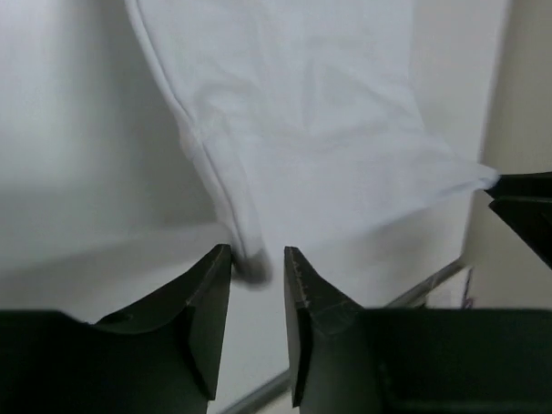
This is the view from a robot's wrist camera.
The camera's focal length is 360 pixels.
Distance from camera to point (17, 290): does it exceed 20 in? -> no
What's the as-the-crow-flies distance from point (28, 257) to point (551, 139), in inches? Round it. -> 30 in
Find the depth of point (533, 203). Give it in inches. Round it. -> 12 in
